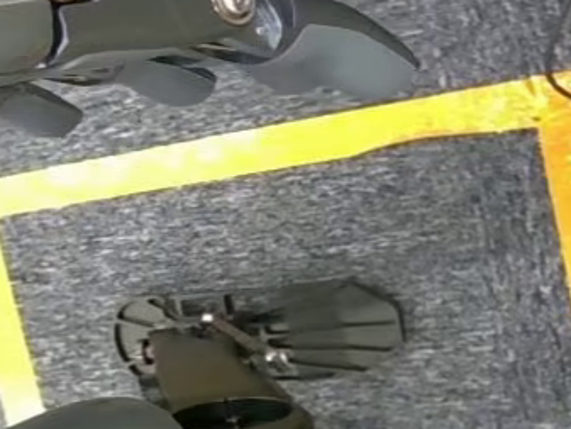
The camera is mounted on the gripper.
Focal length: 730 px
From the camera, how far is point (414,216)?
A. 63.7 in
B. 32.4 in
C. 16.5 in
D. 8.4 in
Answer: B.
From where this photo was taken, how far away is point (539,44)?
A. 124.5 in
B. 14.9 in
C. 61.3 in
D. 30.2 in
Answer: D.
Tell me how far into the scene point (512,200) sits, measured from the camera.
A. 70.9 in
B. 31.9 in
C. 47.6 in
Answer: B.
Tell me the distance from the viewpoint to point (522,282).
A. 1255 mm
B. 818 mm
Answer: B.
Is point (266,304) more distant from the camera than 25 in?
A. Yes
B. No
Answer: A.
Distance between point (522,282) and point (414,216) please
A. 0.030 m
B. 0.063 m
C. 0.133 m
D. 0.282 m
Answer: C.
